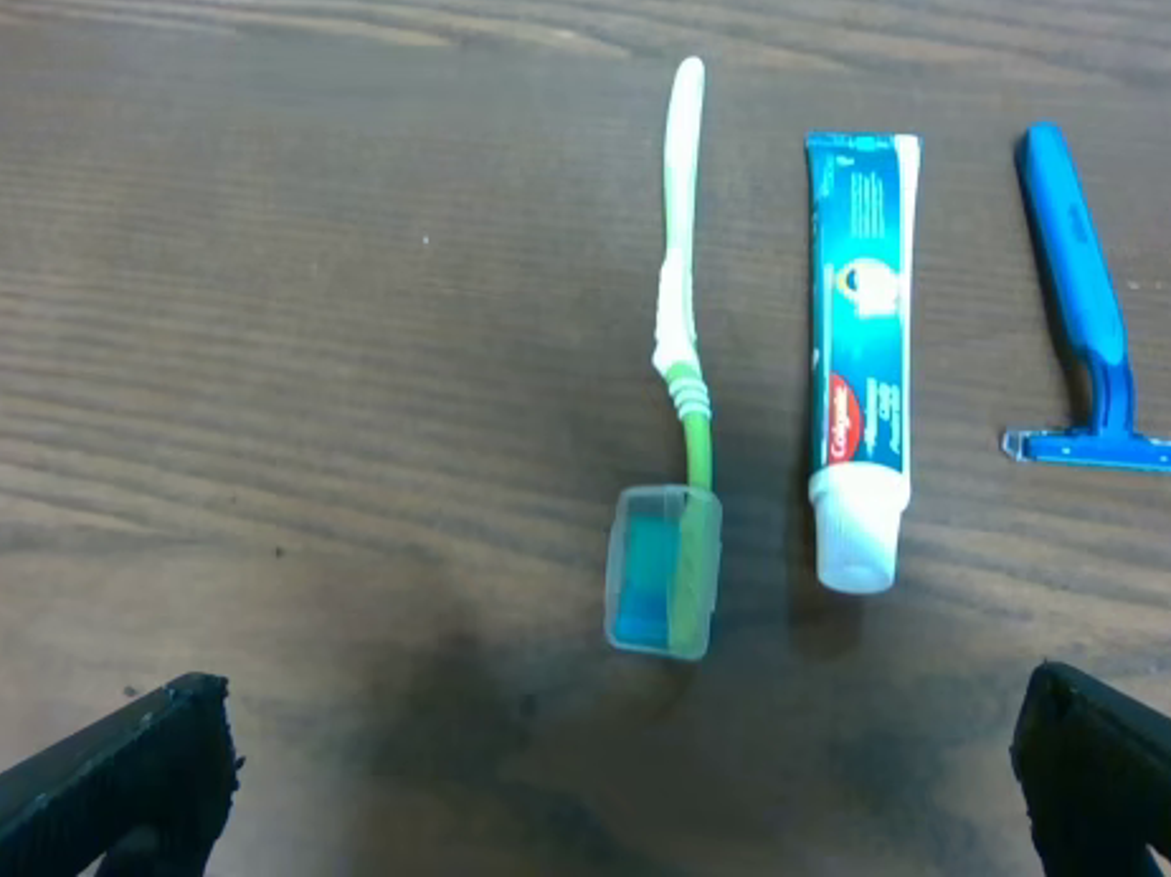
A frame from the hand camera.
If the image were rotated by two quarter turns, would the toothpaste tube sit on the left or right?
Left.

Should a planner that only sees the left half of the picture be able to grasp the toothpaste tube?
No.

